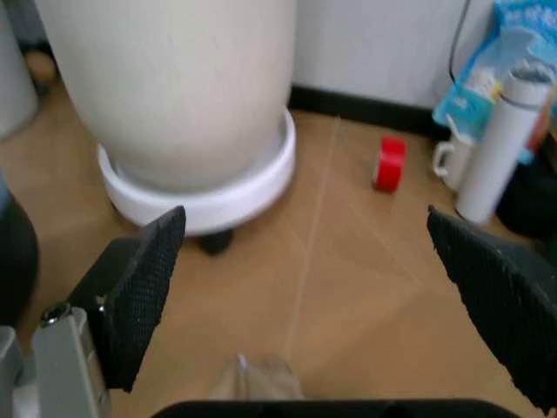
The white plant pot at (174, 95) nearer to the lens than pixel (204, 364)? yes
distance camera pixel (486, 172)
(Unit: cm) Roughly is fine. 56 cm from the camera.
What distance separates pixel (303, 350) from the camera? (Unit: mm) The camera is 444 mm from pixel (303, 350).
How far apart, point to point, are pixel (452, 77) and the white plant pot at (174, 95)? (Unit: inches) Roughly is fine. Roughly 28 in.
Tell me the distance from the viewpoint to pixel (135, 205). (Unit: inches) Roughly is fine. Somewhere near 19 in.
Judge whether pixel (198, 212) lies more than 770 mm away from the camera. no
